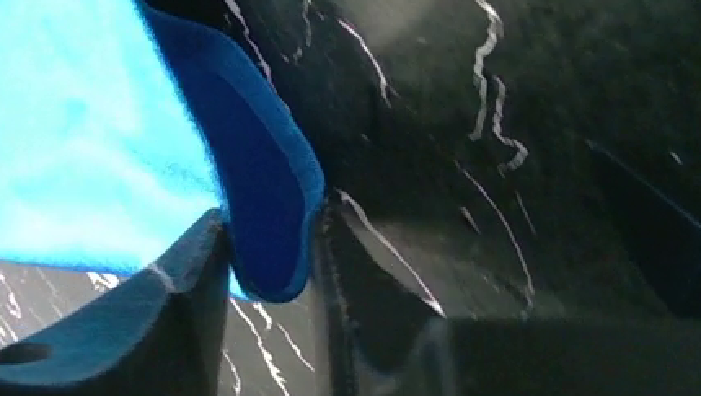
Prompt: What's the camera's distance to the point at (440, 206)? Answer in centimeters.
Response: 13.4 centimeters

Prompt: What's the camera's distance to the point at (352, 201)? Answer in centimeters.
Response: 14.9 centimeters

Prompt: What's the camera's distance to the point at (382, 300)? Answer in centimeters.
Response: 9.5 centimeters

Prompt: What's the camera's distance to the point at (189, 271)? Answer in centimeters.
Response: 10.4 centimeters

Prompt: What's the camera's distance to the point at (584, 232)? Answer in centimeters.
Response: 11.6 centimeters

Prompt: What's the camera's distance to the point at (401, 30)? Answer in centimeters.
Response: 11.4 centimeters

